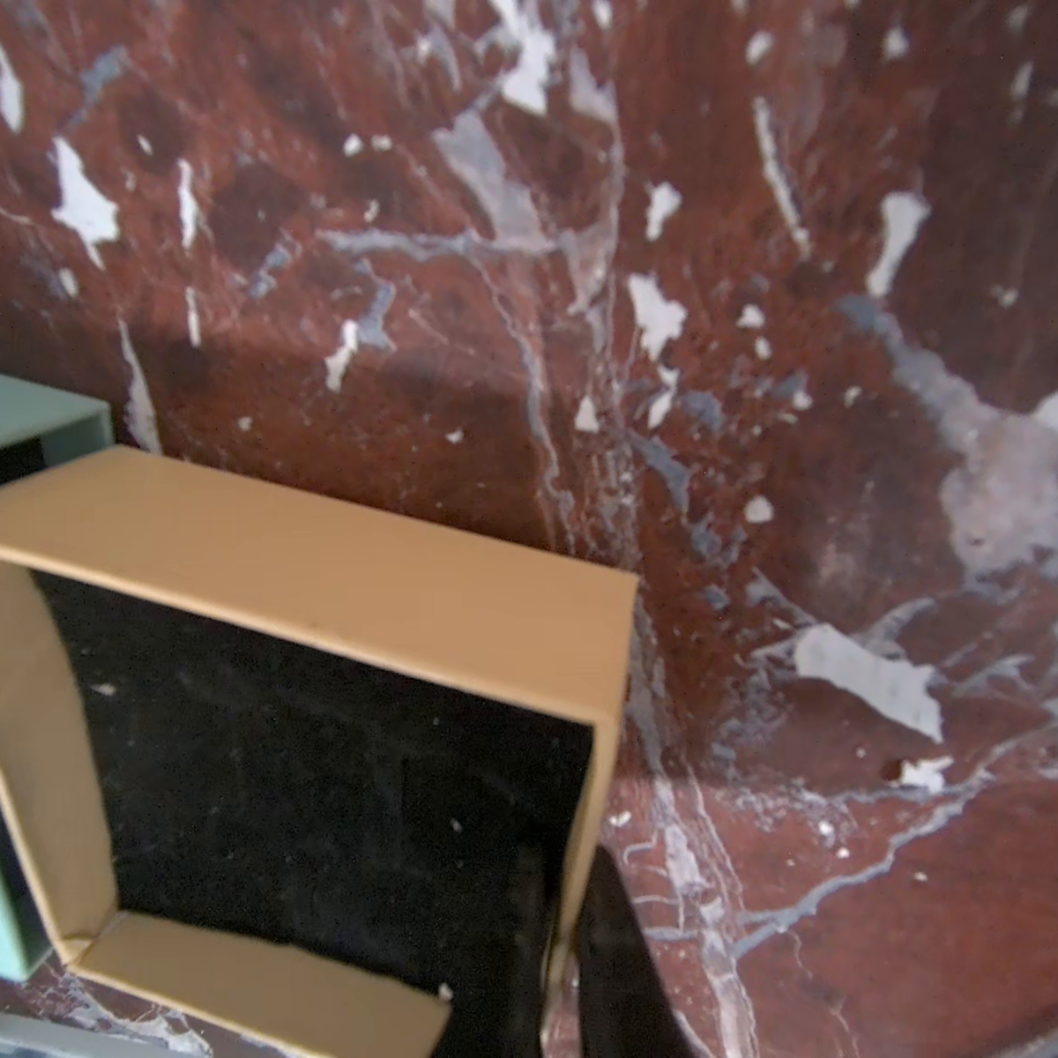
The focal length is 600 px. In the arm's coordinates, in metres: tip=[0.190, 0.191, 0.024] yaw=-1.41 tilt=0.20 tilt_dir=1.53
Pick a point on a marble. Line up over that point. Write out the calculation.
Marble: pixel (971, 391)
Spot straight below the gripper: (559, 870)
Offset right in the image: about 0.049 m
Offset up in the image: about 0.070 m
Image right, in the arm's axes = (cos(yaw), sin(yaw)) = (cos(-1.41), sin(-1.41)) = (0.160, -0.987)
Image up, in the arm's axes = (-sin(yaw), cos(yaw)) = (0.987, 0.160)
Move = offset right * image right + offset up * image up = 0.049 * (0.160, -0.987) + 0.070 * (0.987, 0.160) = (0.077, -0.037) m
Goal = tip + move = (0.190, 0.191) + (0.077, -0.037) = (0.267, 0.154) m
Length of the move = sqrt(0.077^2 + (-0.037)^2) = 0.085 m
Lined up to begin with (within 0.02 m)? 0.085 >= 0.02, so no
